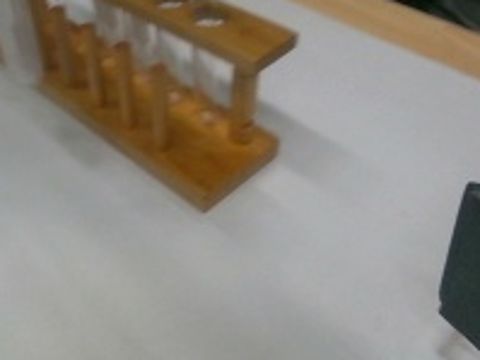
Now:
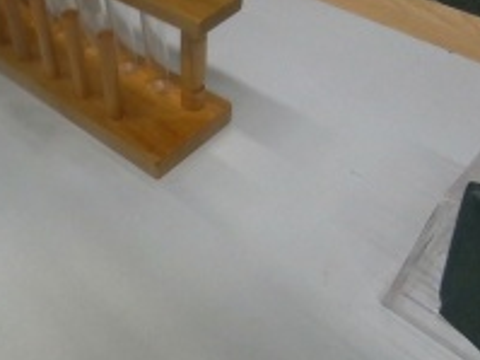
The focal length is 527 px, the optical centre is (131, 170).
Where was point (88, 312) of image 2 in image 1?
[134, 348]
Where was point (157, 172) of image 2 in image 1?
[204, 206]
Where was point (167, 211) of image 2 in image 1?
[214, 246]
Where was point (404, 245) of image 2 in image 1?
hidden
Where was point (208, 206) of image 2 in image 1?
[255, 243]
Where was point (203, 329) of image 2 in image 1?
out of view
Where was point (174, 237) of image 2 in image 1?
[221, 274]
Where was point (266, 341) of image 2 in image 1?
out of view
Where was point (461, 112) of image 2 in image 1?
out of view
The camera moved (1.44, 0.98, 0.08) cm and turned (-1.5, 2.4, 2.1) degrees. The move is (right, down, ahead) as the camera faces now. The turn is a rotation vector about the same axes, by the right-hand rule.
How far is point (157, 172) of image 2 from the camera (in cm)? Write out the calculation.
In image 1: (204, 206)
Lens distortion: small
With the camera's turn undone = (204, 206) rotated by (1.5, -2.4, -2.1) degrees = (183, 190)
Disparity in x = 183 - 157 = 26 px
Pixels from centre = 183 - 131 = 52 px
Depth = (focal length * move right - pixels from centre * move ahead) / disparity = (527 * 1.44 - 52 * 0.08) / 26 = (758.88 - 4.16) / 26 = 754.72 / 26 = 29.0 cm
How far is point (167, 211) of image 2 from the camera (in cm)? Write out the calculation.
In image 1: (214, 246)
Lens distortion: small
With the camera's turn undone = (214, 246) rotated by (1.5, -2.4, -2.1) degrees = (194, 229)
Disparity in x = 194 - 167 = 27 px
Pixels from centre = 194 - 131 = 63 px
Depth = (focal length * move right - pixels from centre * move ahead) / disparity = (527 * 1.44 - 63 * 0.08) / 27 = (758.88 - 5.04) / 27 = 753.84 / 27 = 27.9 cm
